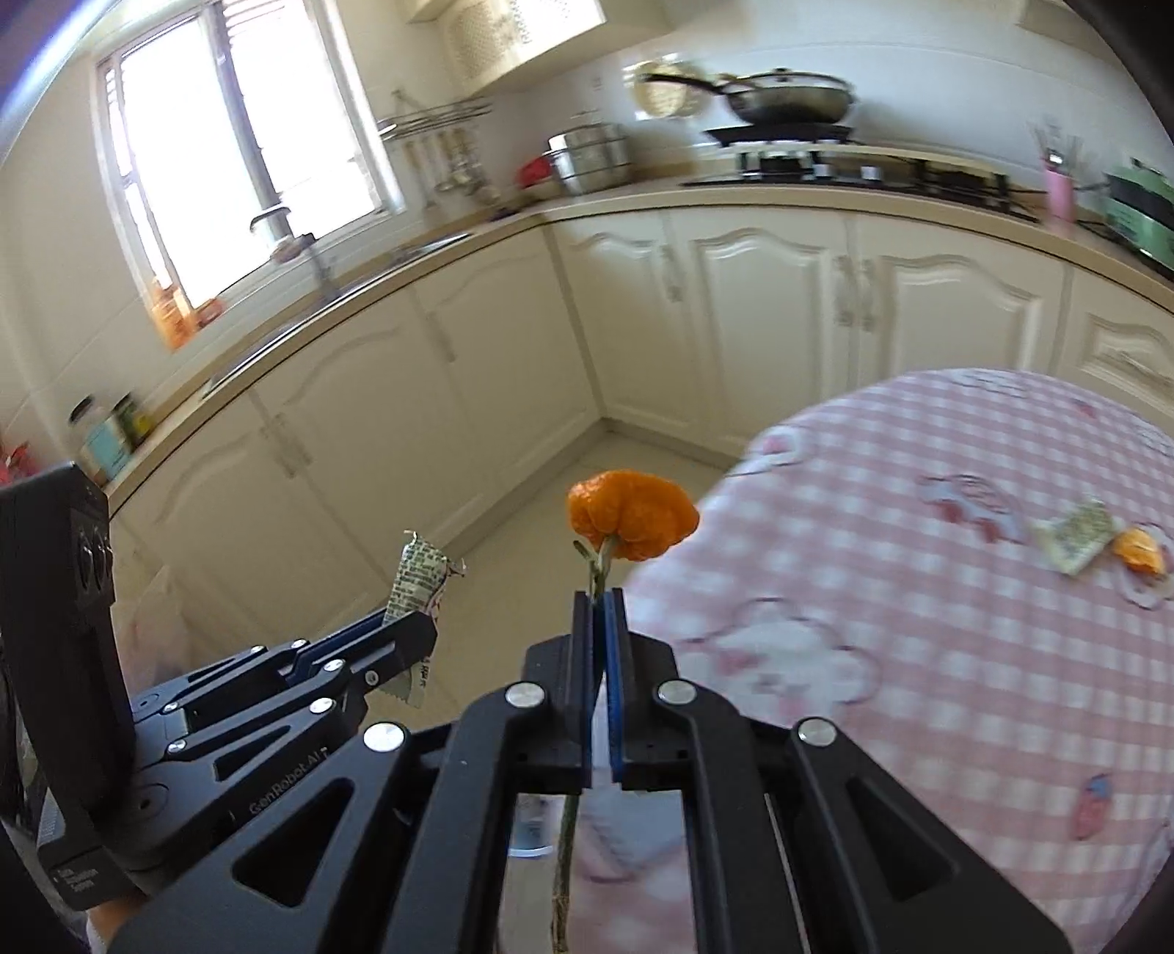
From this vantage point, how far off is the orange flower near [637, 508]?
12.3 centimeters
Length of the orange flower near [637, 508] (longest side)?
3.9 centimeters
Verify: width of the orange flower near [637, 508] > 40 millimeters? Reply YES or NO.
NO
